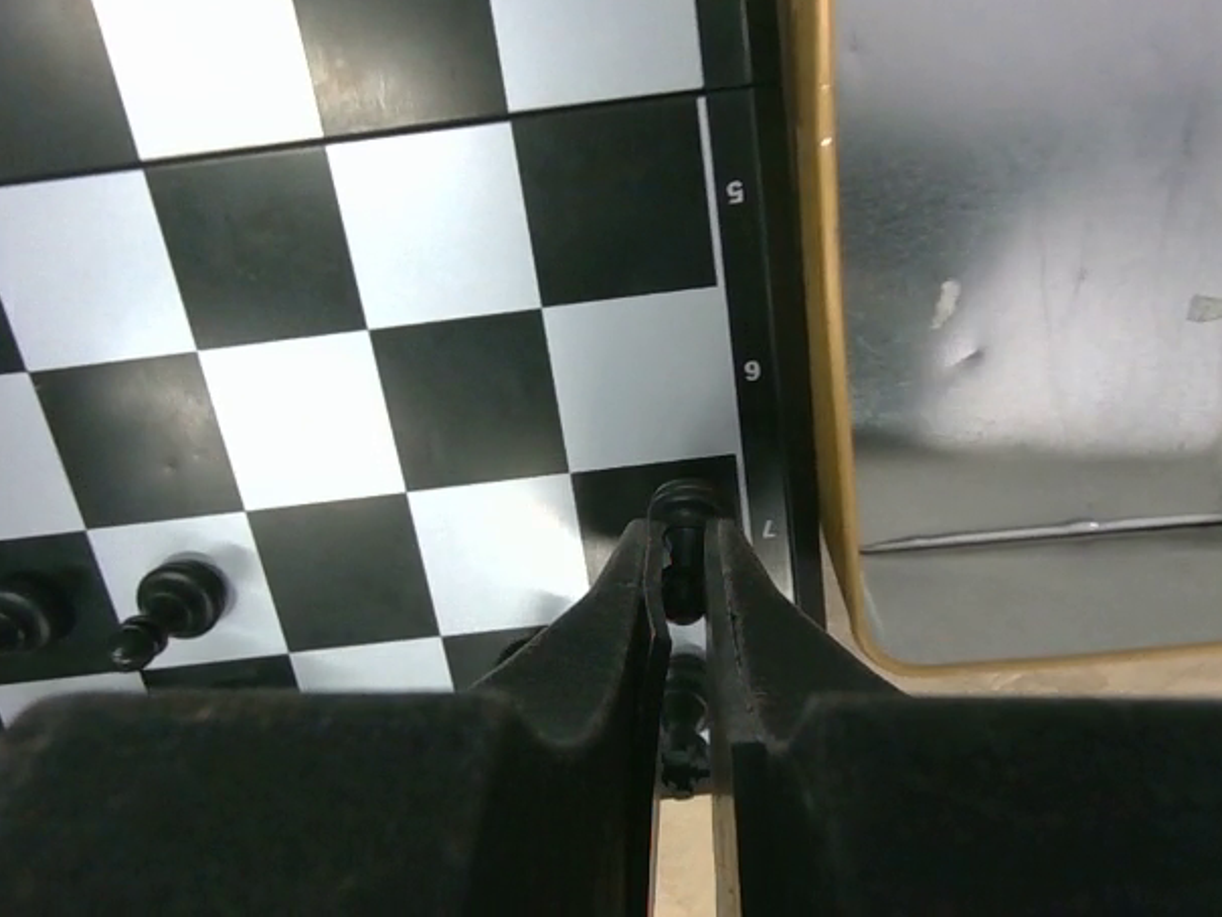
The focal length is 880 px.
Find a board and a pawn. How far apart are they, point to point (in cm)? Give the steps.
Board: at (310, 278), depth ≈ 15.4 cm
Pawn: at (181, 594), depth ≈ 16.6 cm
Gap across the image ≈ 6.5 cm
Depth gap = 16.6 - 15.4 = 1.2 cm
Distance = √(gap across the image² + depth gap²) = √(6.5² + 1.2²) = 6.6 cm
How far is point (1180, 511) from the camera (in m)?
0.186
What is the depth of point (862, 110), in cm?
15.9
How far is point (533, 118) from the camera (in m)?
0.147
